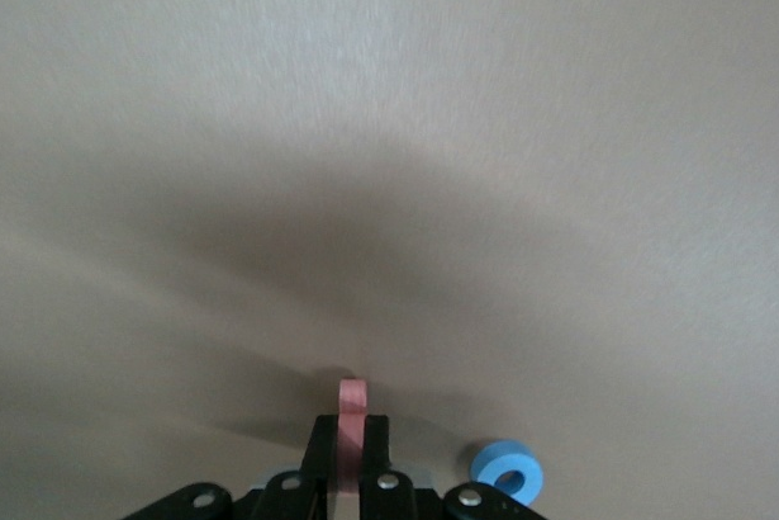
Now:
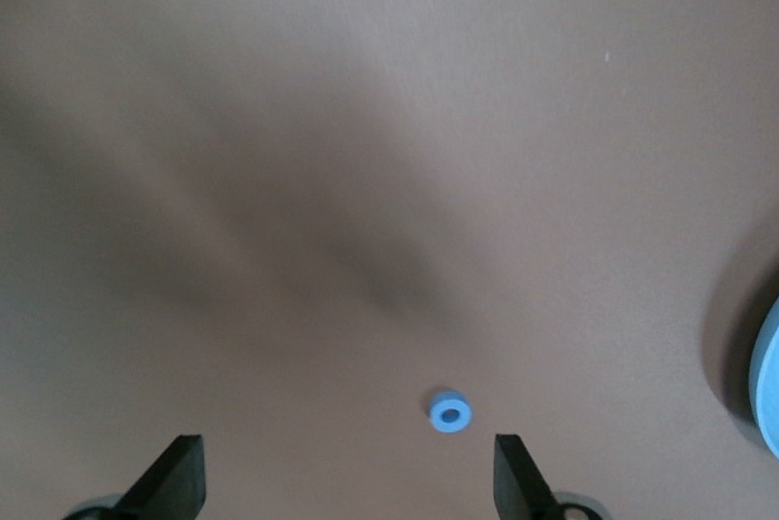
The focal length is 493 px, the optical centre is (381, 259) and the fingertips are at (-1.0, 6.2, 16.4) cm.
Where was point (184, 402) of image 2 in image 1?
out of view
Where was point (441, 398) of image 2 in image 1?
[496, 452]
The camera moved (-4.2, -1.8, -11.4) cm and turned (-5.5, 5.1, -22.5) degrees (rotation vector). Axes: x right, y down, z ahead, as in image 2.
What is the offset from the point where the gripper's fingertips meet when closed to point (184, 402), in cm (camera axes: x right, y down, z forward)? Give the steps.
Same point in image 1: out of view, so can't triangulate
Depth by eye ≈ 28.6 cm
Right of the camera = (x − centre x) × depth / focal length = (184 − 381) × 28.6 / 493 = -11.4 cm
Down from the camera = (y − centre y) × depth / focal length = (402 − 259) × 28.6 / 493 = 8.3 cm
Offset = (right, down, depth) − fingertips = (-11.4, 8.3, 28.6) − (-1.0, 6.2, 16.4) = (-10.4, 2.1, 12.2) cm
Would closing now pinch that exact spot? no
